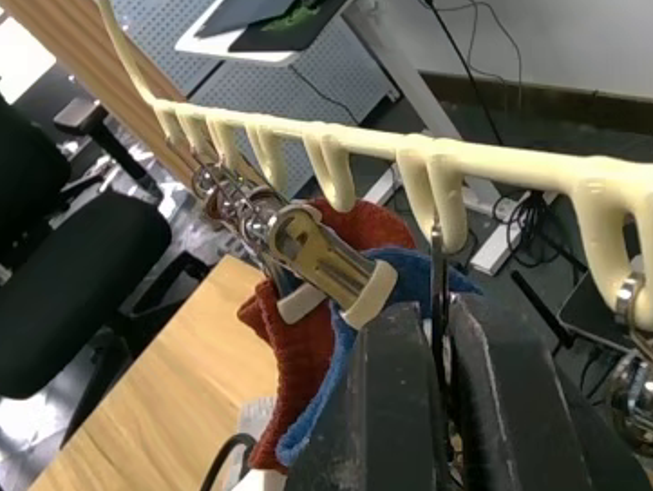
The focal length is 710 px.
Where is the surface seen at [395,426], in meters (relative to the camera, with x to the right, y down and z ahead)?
(0.007, 0.017, 0.068)

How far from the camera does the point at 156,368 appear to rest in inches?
27.14

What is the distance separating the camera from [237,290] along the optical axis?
69.2 cm

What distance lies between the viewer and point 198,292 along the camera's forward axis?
72.2 cm

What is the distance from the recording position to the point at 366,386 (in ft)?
0.240

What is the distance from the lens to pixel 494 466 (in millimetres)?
66

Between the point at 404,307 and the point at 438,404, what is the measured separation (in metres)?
0.019

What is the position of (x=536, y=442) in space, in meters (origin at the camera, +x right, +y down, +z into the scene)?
(0.020, 0.019, 0.065)

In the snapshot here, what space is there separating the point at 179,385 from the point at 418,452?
0.617m

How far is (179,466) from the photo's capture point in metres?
0.583

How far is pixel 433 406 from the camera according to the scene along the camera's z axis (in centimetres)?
7.1

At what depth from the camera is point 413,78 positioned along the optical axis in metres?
1.225

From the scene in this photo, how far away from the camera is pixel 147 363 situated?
69.9cm

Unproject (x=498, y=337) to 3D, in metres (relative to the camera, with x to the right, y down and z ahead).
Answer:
(0.020, 0.011, 0.080)
